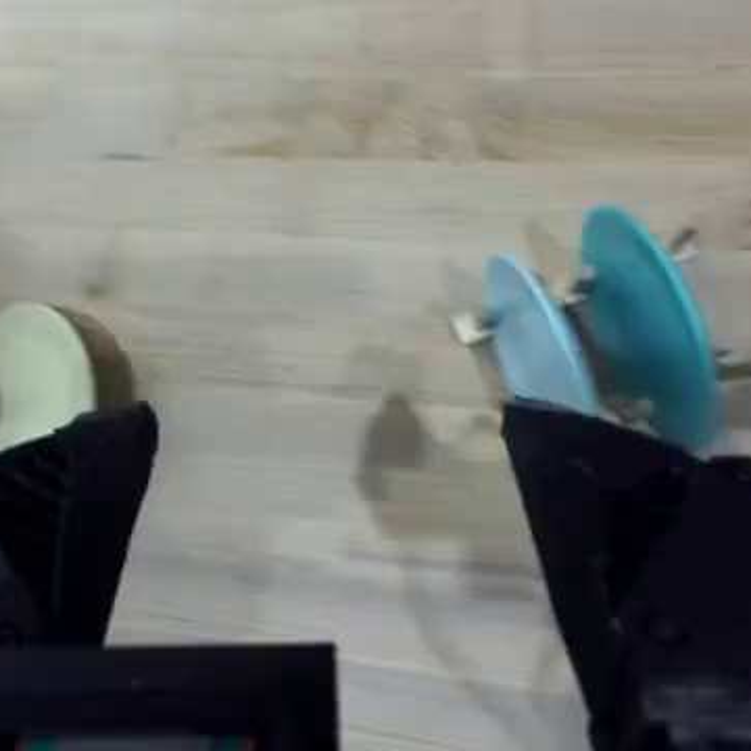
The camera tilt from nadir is 9 degrees.
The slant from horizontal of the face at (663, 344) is 82 degrees.
